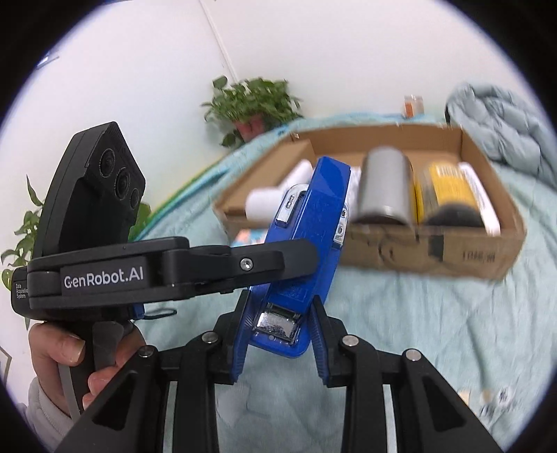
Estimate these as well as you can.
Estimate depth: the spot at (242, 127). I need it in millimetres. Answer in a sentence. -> In camera coordinates, the spot at (242, 127) has a depth of 920 mm.
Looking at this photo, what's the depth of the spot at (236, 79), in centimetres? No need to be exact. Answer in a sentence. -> The spot at (236, 79) has a depth from the camera of 91 cm.
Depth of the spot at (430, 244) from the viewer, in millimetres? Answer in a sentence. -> The spot at (430, 244) is at a depth of 164 mm.
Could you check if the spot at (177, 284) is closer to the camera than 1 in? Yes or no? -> no
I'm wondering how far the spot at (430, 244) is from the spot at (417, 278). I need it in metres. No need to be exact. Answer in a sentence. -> As the crow flies, the spot at (417, 278) to the spot at (430, 244) is 0.06 m.
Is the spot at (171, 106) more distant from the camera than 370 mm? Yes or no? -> yes
